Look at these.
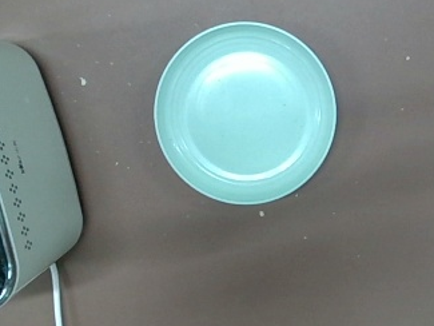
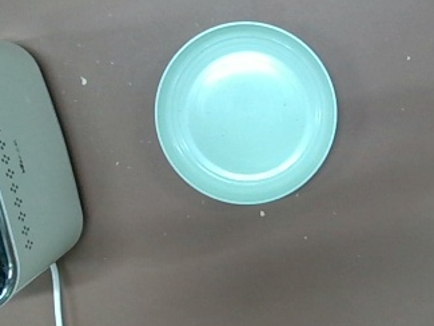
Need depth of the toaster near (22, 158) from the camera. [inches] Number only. 19.5
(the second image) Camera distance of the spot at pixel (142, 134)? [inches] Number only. 23.7
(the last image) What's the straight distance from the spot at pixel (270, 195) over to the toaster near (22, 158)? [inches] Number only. 10.2
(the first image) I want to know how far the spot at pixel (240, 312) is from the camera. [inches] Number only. 24.6
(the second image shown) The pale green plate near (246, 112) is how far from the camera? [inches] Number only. 22.8
